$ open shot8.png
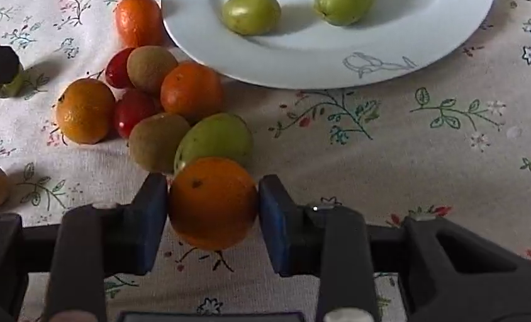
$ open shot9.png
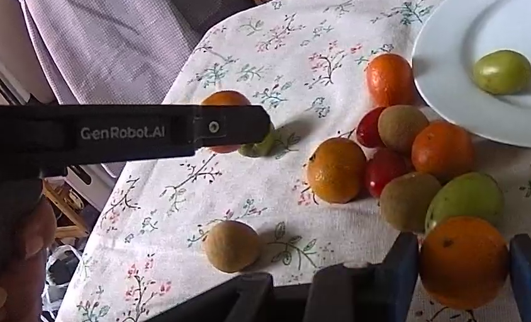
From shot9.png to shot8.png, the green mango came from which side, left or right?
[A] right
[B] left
A

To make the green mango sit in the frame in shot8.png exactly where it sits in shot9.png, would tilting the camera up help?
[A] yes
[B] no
A

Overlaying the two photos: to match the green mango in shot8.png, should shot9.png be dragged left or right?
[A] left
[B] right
A

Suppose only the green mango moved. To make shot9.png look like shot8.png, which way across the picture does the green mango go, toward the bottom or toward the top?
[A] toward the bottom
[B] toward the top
B

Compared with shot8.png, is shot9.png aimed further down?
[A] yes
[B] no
B

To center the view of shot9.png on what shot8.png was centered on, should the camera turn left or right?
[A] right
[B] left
A

